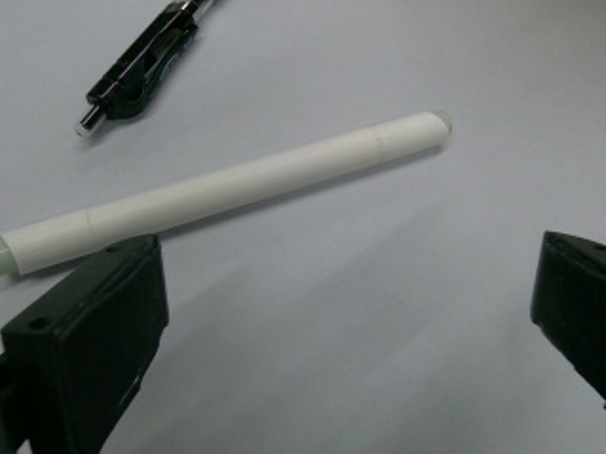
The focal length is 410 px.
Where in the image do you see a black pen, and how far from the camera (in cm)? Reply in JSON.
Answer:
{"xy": [139, 63], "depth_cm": 14.2}

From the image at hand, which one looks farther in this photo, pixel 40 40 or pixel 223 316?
pixel 40 40

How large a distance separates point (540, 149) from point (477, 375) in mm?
89

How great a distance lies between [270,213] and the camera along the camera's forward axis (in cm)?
13.4

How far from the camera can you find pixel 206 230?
0.130 m

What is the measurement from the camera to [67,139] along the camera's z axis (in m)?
0.139

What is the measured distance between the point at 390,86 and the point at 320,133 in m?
0.037

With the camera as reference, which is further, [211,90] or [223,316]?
[211,90]

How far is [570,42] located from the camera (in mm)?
178

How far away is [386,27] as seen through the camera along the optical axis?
17.3 cm

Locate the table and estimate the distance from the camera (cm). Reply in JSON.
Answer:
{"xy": [491, 120], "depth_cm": 15.7}

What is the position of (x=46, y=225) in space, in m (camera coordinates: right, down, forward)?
(-0.072, -0.001, 0.116)

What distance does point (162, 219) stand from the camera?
123 millimetres

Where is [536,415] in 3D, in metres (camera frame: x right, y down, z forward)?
(0.066, 0.053, 0.115)

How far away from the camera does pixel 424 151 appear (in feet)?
0.488

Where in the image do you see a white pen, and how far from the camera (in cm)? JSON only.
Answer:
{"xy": [217, 192], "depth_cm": 12.6}

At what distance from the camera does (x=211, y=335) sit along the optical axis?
0.386 ft

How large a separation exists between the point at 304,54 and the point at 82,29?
86 mm

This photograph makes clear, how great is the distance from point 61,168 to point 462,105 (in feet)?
0.477
